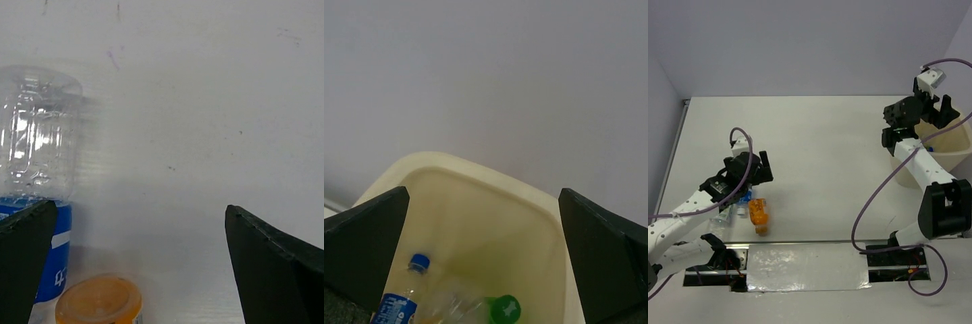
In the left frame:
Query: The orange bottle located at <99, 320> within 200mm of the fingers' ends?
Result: yes
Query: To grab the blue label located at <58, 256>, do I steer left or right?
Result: left
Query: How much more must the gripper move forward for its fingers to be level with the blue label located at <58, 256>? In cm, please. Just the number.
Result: 1.4
